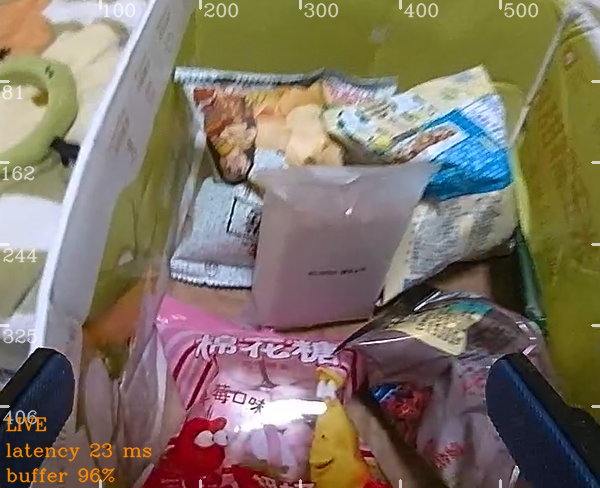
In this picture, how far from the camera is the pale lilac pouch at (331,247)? 22.8 centimetres or so.
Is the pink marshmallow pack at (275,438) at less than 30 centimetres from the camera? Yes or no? Yes.
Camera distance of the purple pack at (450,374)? Maybe 19.6 centimetres.
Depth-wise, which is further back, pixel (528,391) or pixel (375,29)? Pixel (375,29) sits farther back.
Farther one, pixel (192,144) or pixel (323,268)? Pixel (192,144) is more distant.
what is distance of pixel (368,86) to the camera It's roughly 27.1 centimetres from the lens.
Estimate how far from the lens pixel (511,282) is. Pixel (511,282) sits about 30.6 centimetres away.
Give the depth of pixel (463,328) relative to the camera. Estimated at 20.2 centimetres.
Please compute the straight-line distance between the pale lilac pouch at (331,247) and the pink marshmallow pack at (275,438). Best guess: 9.0 centimetres.
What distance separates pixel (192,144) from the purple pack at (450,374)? Somewhere around 19.7 centimetres.
